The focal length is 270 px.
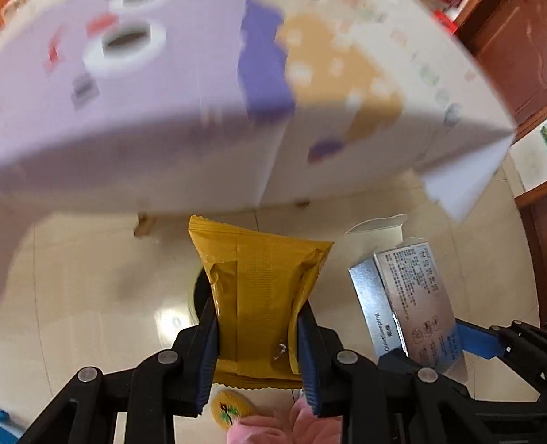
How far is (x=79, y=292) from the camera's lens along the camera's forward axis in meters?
0.657

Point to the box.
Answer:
(412, 303)

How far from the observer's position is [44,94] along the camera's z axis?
12.4cm

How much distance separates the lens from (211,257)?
10.1 centimetres

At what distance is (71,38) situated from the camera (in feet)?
0.485

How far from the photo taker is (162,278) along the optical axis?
728mm

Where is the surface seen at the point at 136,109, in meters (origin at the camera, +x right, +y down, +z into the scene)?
(-0.076, -0.064, 0.130)

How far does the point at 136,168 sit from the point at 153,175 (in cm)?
1.7

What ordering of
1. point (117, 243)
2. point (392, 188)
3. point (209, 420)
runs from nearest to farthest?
point (209, 420), point (117, 243), point (392, 188)

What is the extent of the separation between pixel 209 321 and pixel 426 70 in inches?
10.64

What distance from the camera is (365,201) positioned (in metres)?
0.918

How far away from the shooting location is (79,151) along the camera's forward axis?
0.131m

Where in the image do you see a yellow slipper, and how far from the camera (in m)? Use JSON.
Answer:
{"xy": [231, 407], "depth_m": 0.598}

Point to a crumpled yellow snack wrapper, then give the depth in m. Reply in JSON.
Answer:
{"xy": [261, 286], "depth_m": 0.099}

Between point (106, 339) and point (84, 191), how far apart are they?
0.684 meters

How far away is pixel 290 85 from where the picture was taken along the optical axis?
152mm

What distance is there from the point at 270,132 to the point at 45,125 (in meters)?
0.148

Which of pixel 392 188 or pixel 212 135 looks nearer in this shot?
pixel 212 135

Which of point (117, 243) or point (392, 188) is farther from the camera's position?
point (392, 188)

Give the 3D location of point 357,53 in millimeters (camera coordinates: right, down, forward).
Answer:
(69, -135, 182)
